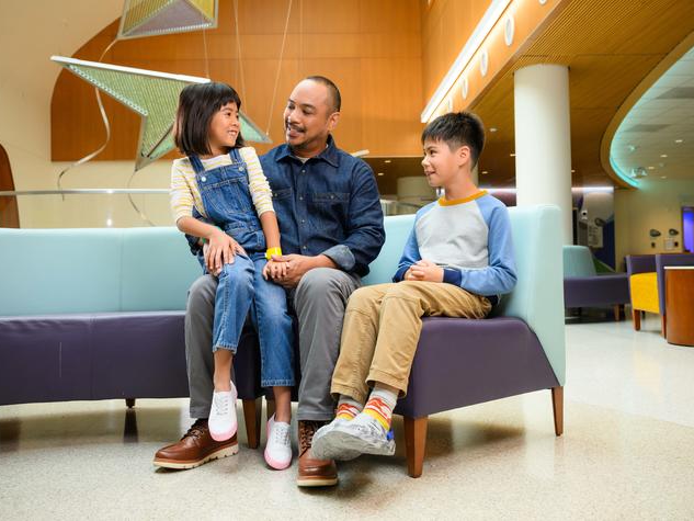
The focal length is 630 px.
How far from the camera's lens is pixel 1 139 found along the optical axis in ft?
34.6

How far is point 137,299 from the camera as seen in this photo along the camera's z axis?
266cm

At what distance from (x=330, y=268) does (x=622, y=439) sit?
3.55 feet

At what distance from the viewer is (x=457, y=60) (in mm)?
8983

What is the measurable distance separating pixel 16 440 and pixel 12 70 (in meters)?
10.3

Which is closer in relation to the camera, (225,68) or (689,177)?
(225,68)

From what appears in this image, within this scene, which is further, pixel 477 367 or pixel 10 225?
pixel 10 225

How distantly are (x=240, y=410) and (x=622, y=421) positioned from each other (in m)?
1.48

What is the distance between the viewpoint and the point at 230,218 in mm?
2053

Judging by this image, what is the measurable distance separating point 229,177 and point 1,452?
114 centimetres

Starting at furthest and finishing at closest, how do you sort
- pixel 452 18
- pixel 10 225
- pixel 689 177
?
pixel 689 177, pixel 452 18, pixel 10 225

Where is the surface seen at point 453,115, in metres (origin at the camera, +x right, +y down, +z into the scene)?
(0.36, -0.49, 2.13)

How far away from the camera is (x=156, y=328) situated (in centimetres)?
207

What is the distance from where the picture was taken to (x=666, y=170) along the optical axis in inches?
680

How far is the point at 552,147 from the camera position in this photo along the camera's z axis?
7.17m

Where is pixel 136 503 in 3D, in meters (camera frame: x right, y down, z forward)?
(-0.50, 0.58, 1.50)

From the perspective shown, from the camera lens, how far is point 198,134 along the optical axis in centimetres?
208

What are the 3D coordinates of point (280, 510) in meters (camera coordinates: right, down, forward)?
(-0.15, 0.57, 1.45)

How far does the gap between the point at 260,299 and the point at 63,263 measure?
118 cm

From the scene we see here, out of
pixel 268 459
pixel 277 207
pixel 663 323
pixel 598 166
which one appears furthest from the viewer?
pixel 598 166

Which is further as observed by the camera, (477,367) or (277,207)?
(277,207)

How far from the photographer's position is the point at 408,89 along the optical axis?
12.5 metres

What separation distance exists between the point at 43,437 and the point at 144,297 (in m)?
0.66
